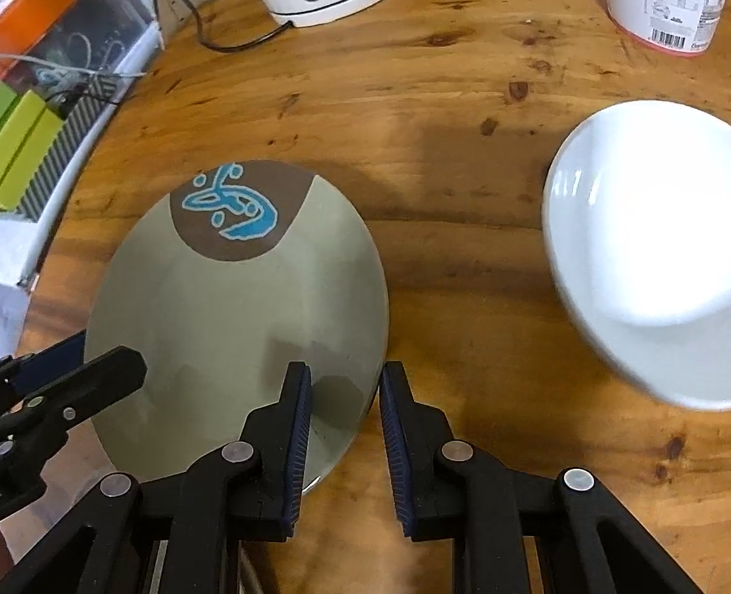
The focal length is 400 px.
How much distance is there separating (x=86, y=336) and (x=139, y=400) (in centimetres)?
4.4

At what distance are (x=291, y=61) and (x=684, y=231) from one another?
30.0 cm

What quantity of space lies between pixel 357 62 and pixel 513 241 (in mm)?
182

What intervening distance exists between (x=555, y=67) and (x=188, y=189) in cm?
22.7

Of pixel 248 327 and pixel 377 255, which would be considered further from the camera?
pixel 248 327

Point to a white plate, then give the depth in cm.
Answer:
(679, 245), 13.1 cm

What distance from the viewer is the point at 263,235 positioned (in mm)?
156

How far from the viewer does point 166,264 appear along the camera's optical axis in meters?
0.17

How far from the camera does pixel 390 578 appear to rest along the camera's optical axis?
0.464 feet

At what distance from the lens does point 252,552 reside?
0.16 meters

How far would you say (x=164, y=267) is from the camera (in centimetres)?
16.9

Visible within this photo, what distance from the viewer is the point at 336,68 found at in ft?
0.86

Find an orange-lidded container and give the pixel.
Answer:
(30, 38)

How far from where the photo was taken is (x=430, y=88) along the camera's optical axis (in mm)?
225

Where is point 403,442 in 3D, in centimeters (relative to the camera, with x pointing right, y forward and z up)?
(0.9, 8.7, -3.3)

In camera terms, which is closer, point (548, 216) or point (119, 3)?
point (548, 216)

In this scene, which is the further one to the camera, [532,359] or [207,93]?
[207,93]

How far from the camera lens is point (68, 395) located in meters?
0.12

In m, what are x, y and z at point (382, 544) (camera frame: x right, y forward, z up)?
(0.009, 0.149, -0.106)
